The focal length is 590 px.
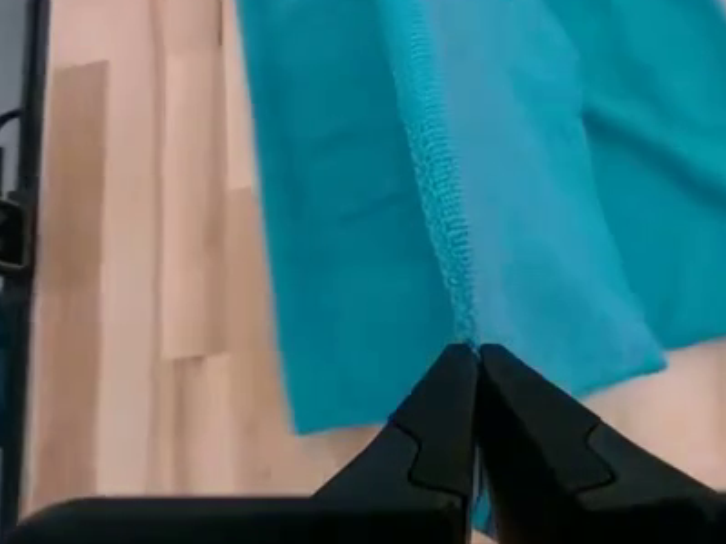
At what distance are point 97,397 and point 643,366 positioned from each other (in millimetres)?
324

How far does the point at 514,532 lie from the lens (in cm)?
7.8

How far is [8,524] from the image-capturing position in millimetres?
388

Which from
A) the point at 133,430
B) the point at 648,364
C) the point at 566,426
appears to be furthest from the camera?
the point at 133,430

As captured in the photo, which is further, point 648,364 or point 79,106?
point 79,106

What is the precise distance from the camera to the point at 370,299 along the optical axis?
0.342 m

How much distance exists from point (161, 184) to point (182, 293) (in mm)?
76

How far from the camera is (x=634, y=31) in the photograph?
327 millimetres

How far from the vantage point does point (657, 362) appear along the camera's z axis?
0.290m

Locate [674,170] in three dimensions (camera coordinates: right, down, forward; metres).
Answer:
(0.169, -0.055, 0.305)

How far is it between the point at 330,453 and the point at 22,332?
0.746 feet

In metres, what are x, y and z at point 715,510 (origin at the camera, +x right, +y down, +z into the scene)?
(0.022, 0.015, 0.034)

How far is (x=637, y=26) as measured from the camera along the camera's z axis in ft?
1.072

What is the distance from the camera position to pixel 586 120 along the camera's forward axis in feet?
1.062

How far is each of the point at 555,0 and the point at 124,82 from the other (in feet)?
0.965

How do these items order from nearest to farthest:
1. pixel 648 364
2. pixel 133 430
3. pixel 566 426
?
pixel 566 426, pixel 648 364, pixel 133 430

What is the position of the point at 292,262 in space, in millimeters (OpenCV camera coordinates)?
(-41, -5, 361)

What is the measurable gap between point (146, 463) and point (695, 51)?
0.400 m

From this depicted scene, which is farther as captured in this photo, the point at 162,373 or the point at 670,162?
the point at 162,373

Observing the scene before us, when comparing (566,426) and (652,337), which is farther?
(652,337)

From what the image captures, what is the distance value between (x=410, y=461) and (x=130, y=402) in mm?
353

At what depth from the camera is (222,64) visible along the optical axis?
0.407 meters

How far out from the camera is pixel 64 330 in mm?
402
